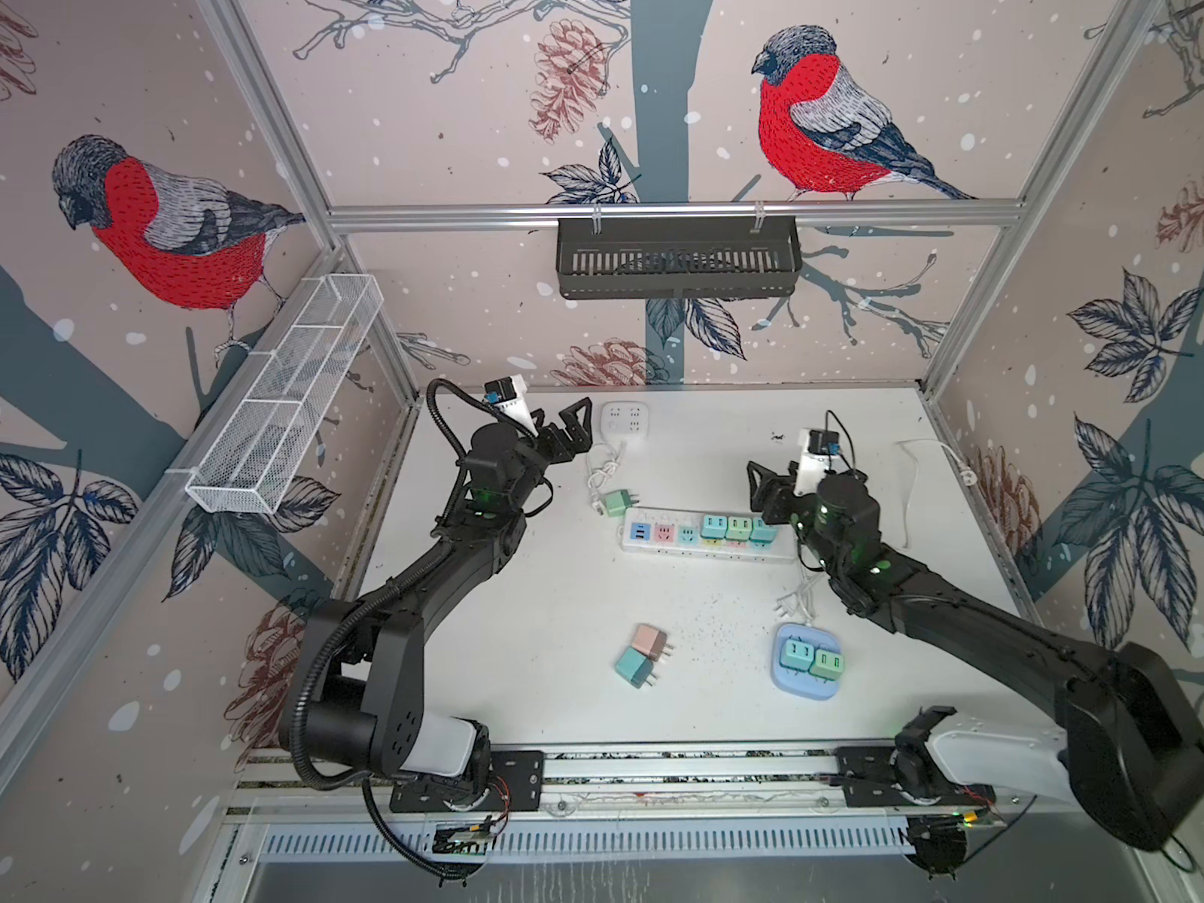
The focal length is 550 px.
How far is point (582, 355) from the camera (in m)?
1.22
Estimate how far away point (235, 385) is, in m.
0.74
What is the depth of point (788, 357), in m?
1.23
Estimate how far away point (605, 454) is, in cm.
111.7
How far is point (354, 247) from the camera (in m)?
1.00
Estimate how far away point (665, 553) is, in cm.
95.8
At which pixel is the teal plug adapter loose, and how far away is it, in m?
(798, 655), 0.788 m
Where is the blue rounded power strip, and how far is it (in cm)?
(803, 683), 80.6 cm
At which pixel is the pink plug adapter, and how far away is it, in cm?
(649, 641), 85.8 cm
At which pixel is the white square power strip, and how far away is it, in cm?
(627, 419), 114.7 cm
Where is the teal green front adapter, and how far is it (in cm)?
(631, 664), 83.5 cm
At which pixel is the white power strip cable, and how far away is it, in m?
(967, 477), 1.108 m
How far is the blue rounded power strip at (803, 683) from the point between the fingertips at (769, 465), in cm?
32.4
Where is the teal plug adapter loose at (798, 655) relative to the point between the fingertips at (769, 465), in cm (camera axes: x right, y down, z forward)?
3.0, 27.1, -4.7
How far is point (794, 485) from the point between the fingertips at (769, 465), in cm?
10.4
